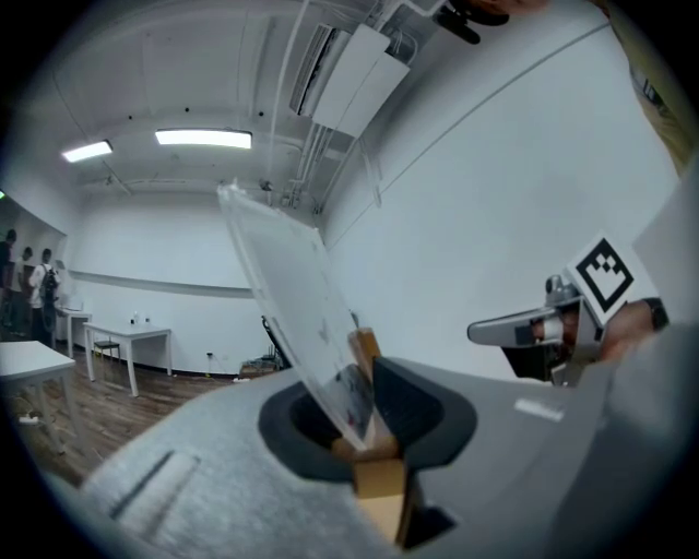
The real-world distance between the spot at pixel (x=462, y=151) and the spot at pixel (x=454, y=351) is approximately 1011 mm.
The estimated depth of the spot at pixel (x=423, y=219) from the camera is 902 mm.
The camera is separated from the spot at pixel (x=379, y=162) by 1380 mm.
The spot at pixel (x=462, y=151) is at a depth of 641 mm.
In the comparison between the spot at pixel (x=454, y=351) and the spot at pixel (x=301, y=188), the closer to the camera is the spot at pixel (x=454, y=351).
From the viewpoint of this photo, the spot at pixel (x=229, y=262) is 2037 mm away.
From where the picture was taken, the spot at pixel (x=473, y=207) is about 625 mm away.
